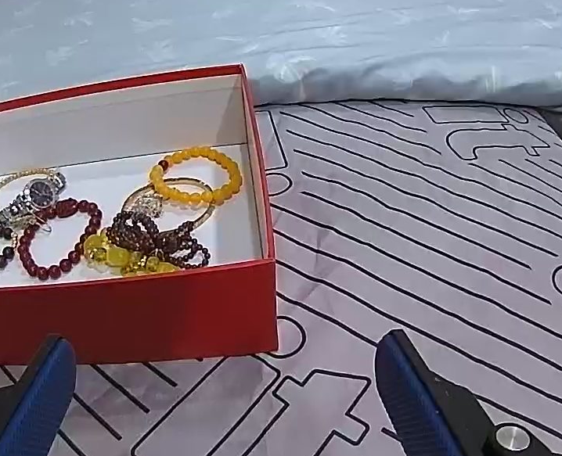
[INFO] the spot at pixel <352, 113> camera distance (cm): 38
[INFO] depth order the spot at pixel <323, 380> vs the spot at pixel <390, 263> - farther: spot at pixel <390, 263>
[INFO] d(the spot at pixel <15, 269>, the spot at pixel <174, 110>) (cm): 16
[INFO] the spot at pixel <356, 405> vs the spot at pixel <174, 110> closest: spot at pixel <356, 405>
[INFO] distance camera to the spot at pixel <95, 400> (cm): 21
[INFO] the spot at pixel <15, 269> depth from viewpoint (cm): 27
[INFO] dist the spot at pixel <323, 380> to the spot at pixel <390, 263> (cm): 8
